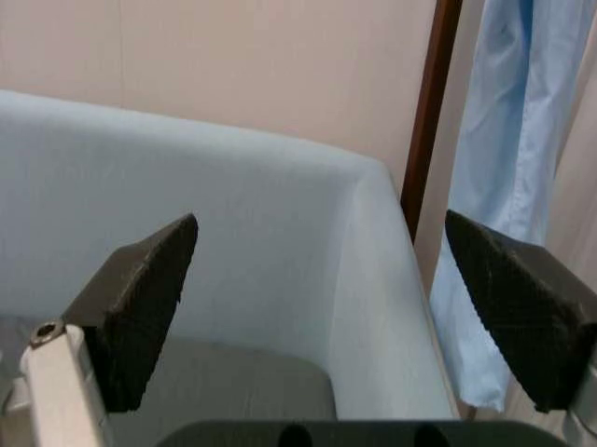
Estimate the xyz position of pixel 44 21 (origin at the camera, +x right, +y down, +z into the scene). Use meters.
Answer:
(-0.614, -0.374, 0.740)

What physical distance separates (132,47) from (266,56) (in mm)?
332

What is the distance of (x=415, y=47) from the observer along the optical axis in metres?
0.724

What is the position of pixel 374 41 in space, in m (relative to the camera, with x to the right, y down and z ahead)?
(0.189, -0.330, 0.725)

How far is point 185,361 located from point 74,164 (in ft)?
0.714

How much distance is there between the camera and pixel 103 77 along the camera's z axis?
0.769m

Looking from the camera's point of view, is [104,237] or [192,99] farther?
[192,99]

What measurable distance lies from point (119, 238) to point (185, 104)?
0.493m

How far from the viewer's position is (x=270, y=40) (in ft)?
2.407

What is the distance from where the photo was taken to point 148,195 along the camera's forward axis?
34.6cm

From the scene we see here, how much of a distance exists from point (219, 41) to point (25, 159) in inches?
19.73

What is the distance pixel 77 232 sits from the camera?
1.163ft

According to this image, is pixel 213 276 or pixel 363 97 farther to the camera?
pixel 363 97

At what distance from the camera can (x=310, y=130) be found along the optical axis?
781 mm

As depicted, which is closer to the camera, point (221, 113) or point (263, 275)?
point (263, 275)

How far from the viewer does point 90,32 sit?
2.438ft

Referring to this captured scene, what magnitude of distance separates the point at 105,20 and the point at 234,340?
707 mm

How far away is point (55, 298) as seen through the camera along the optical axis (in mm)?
377

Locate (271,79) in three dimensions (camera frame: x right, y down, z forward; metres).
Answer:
(-0.058, -0.271, 0.755)

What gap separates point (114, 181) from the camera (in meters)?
0.343

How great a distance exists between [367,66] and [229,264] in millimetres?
558
